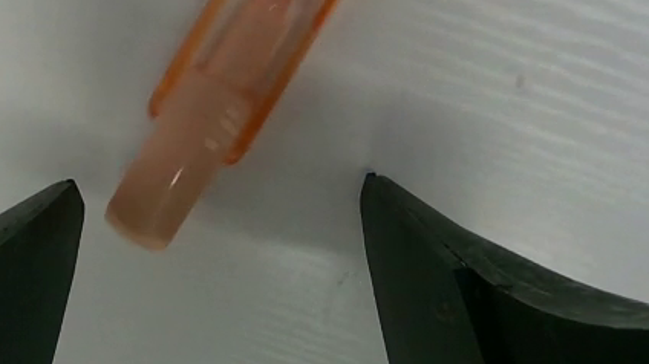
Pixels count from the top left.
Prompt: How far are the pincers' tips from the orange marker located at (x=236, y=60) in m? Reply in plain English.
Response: Straight-line range from the fingertips to the orange marker located at (x=236, y=60): 0.033 metres.

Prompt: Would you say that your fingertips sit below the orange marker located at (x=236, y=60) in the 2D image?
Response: Yes.

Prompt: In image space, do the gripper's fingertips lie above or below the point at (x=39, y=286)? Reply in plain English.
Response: The gripper's fingertips appear above the point at (x=39, y=286) in the photo.

